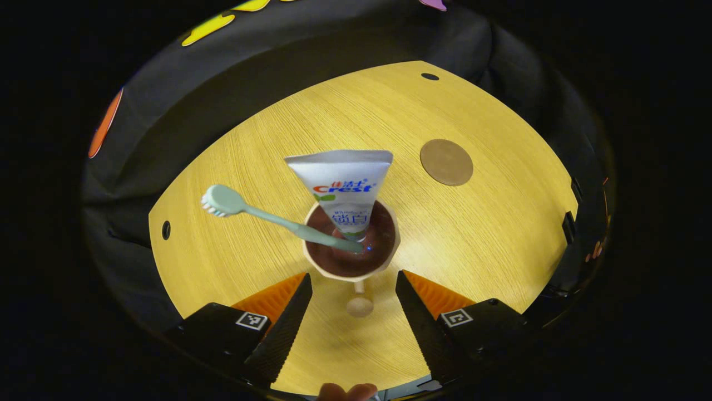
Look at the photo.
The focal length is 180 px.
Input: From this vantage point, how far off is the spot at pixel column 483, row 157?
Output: 24.1 centimetres
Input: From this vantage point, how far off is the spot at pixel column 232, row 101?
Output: 24.5 centimetres
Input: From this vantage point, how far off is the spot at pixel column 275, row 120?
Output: 30.3 centimetres
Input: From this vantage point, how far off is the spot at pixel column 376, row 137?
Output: 26.3 centimetres
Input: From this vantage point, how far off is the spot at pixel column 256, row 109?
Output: 30.8 centimetres
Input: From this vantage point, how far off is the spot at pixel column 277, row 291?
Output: 10.8 centimetres
